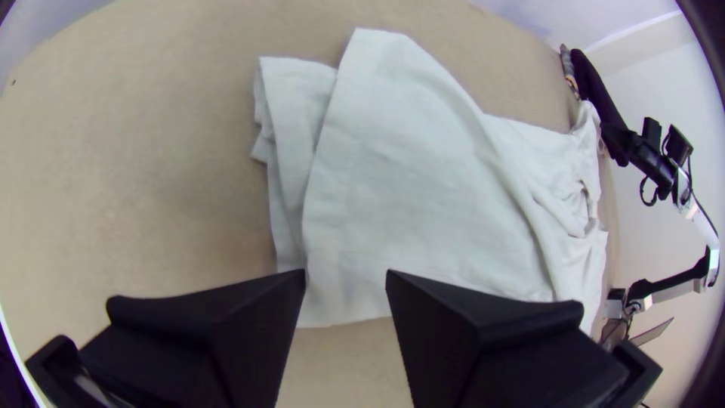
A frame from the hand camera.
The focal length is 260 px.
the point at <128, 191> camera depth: 4.2 inches
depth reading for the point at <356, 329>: 5.7 inches
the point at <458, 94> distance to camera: 6.8 inches
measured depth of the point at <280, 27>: 5.9 inches
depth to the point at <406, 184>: 6.2 inches
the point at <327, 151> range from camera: 5.6 inches
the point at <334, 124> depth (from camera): 5.7 inches
